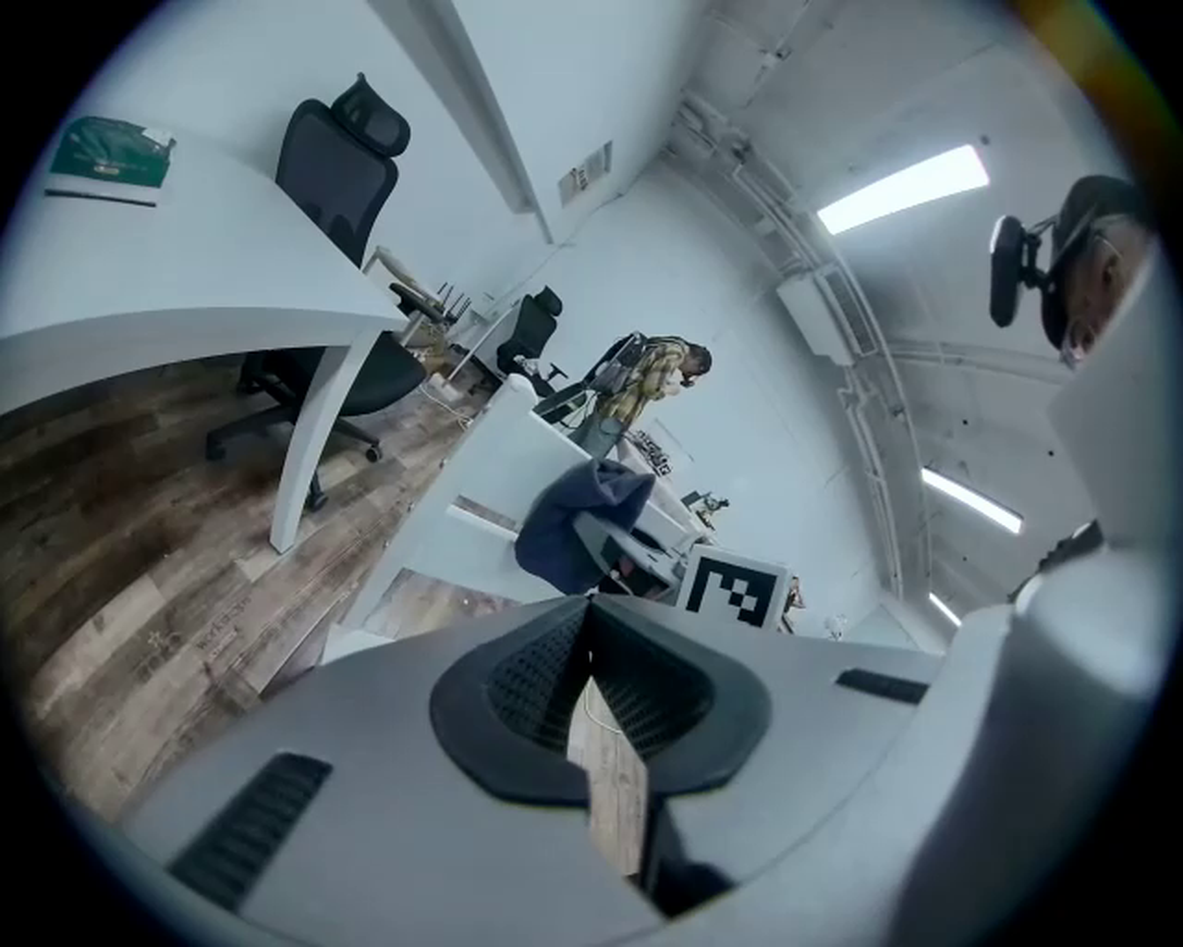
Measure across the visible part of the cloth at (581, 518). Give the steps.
True size ≈ 13.0 cm
Endpoints: (545, 580), (615, 462)
Apparent size = √((615 - 545)² + (580 - 462)²) = 137 px
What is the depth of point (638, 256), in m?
2.23
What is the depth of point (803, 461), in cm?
287.0
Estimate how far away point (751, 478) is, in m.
2.93
